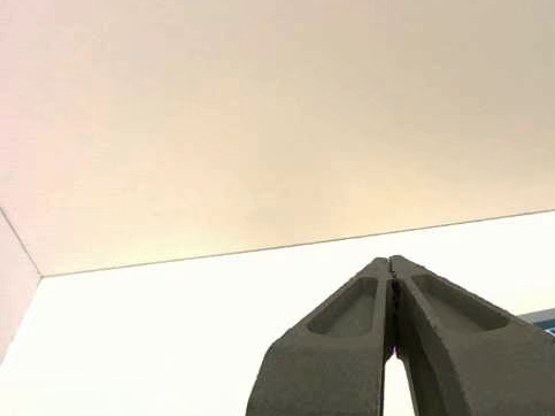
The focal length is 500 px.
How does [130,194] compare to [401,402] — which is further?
[130,194]

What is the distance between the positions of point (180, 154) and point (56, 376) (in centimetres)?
25.4

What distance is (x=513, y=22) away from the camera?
17.74 inches

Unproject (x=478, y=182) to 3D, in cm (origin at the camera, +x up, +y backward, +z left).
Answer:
(3.1, -56.3, -23.9)

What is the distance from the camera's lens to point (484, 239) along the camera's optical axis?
0.571 meters

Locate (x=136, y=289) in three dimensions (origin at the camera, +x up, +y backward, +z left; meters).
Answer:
(-0.093, -0.612, 0.159)

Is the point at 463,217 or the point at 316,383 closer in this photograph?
the point at 316,383

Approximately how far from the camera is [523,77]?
484 millimetres

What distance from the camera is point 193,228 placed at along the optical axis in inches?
23.85

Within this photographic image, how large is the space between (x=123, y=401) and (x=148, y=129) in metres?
0.265

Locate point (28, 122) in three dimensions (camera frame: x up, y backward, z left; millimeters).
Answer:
(85, -530, 241)

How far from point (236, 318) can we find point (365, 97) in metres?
0.273

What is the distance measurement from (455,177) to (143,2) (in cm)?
37.1

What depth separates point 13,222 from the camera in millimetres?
606

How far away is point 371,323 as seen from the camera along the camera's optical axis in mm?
93

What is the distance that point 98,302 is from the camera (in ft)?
1.990

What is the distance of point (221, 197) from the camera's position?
1.897 ft

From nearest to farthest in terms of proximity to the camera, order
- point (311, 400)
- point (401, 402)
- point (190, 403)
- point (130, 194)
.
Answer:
point (311, 400) < point (401, 402) < point (190, 403) < point (130, 194)

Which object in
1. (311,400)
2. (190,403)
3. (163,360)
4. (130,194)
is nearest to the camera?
(311,400)

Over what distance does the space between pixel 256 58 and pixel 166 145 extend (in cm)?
13.7

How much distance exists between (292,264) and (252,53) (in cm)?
24.8

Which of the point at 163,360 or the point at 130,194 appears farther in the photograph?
the point at 130,194

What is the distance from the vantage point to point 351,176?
0.559 m
